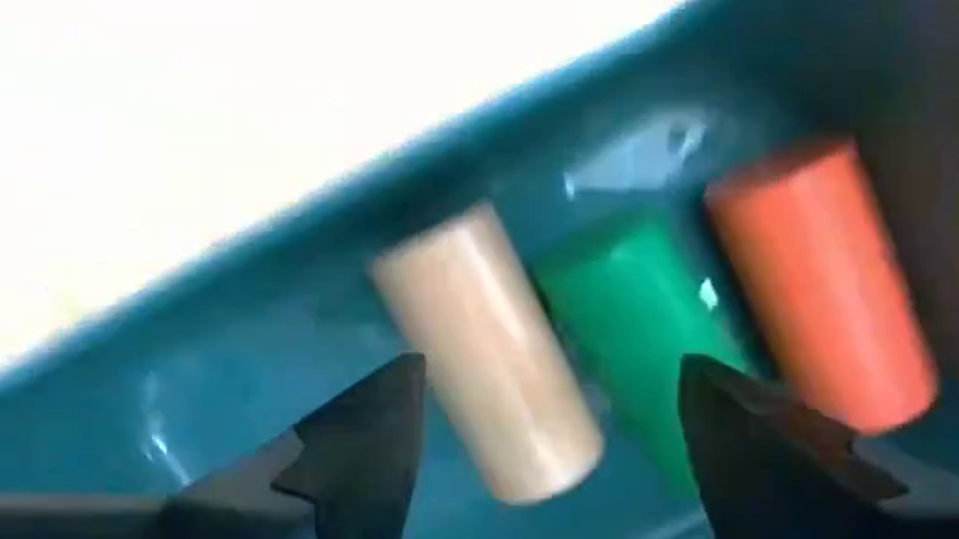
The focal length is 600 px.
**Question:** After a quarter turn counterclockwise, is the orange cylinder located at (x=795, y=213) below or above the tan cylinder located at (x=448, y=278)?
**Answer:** above

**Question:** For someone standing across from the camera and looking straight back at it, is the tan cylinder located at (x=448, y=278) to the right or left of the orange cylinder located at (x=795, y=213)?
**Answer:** right

